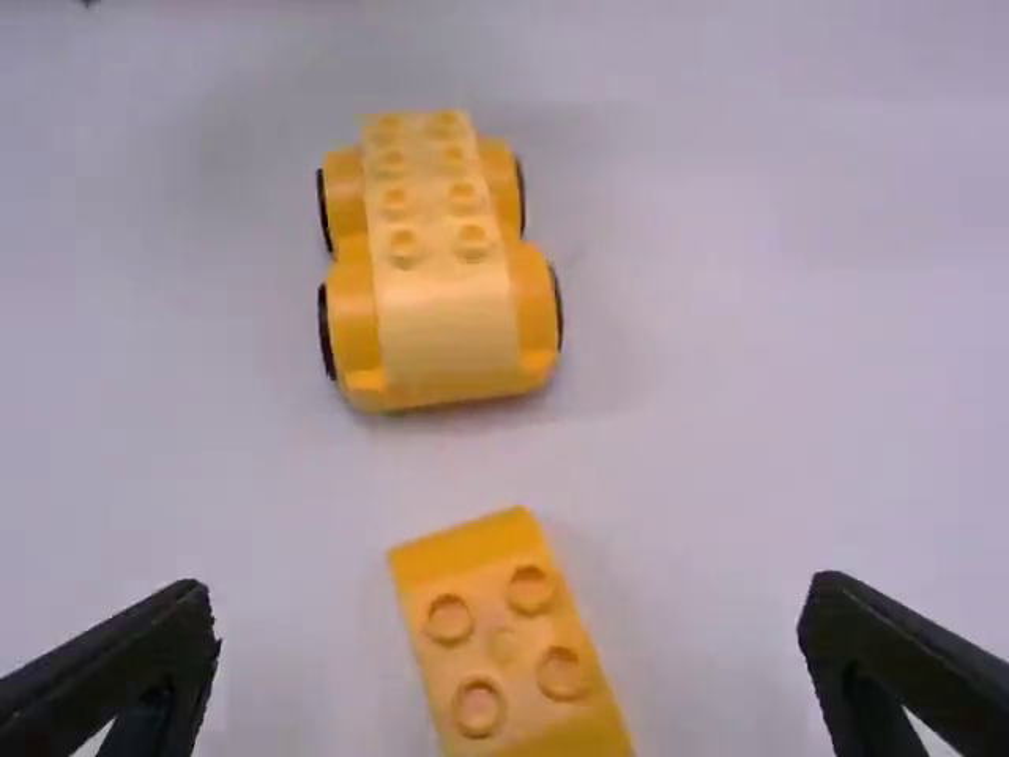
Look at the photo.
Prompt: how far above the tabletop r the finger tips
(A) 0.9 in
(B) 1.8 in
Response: (B)

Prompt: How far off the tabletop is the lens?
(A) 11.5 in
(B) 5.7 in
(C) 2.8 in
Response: (B)

